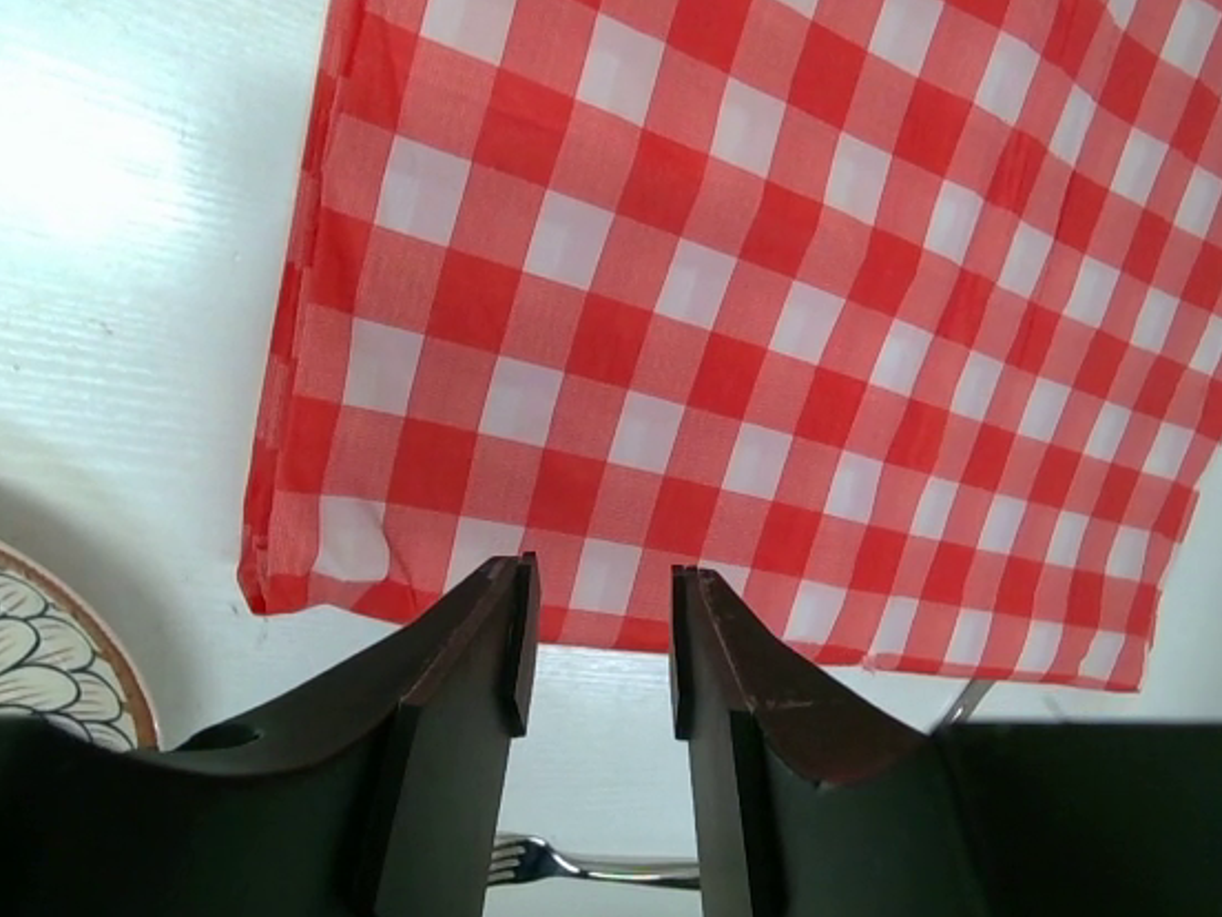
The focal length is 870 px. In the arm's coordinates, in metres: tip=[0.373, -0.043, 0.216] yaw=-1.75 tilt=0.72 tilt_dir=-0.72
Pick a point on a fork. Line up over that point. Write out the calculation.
Fork: pixel (523, 858)
Spot straight below the gripper: (403, 392)
Offset right in the picture ≈ 0.044 m
Offset up in the picture ≈ -0.232 m
Picture right, in the arm's axes = (cos(yaw), sin(yaw)) = (cos(-1.75), sin(-1.75)) = (-0.178, -0.984)
Picture up, in the arm's axes = (-sin(yaw), cos(yaw)) = (0.984, -0.178)
Move = offset right × picture right + offset up × picture up = 0.044 × (-0.178, -0.984) + (-0.232) × (0.984, -0.178) = (-0.236, -0.002) m
New position = tip + move = (0.373, -0.043) + (-0.236, -0.002) = (0.137, -0.045) m
Distance to move = √((-0.236)² + (-0.002)²) = 0.236 m
Lined up before moving (within 0.02 m)? 0.236 ≥ 0.02, so no
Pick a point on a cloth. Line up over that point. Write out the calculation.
Cloth: pixel (842, 277)
Spot straight below the gripper: (403, 392)
Offset right in the picture ≈ 0.189 m
Offset up in the picture ≈ 0.038 m
Picture right, in the arm's axes = (cos(yaw), sin(yaw)) = (cos(-1.75), sin(-1.75)) = (-0.178, -0.984)
Picture up, in the arm's axes = (-sin(yaw), cos(yaw)) = (0.984, -0.178)
Move = offset right × picture right + offset up × picture up = 0.189 × (-0.178, -0.984) + 0.038 × (0.984, -0.178) = (0.004, -0.193) m
New position = tip + move = (0.373, -0.043) + (0.004, -0.193) = (0.377, -0.236) m
Distance to move = √(0.004² + (-0.193)²) = 0.193 m
Lined up before moving (within 0.02 m)? 0.193 ≥ 0.02, so no
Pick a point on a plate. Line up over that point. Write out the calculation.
Plate: pixel (16, 647)
Spot straight below the gripper: (403, 392)
Offset right in the picture ≈ -0.136 m
Offset up in the picture ≈ -0.080 m
Picture right, in the arm's axes = (cos(yaw), sin(yaw)) = (cos(-1.75), sin(-1.75)) = (-0.178, -0.984)
Picture up, in the arm's axes = (-sin(yaw), cos(yaw)) = (0.984, -0.178)
Move = offset right × picture right + offset up × picture up = -0.136 × (-0.178, -0.984) + (-0.080) × (0.984, -0.178) = (-0.055, 0.148) m
New position = tip + move = (0.373, -0.043) + (-0.055, 0.148) = (0.318, 0.105) m
Distance to move = √((-0.055)² + 0.148²) = 0.158 m
Lined up before moving (within 0.02 m)? 0.158 ≥ 0.02, so no
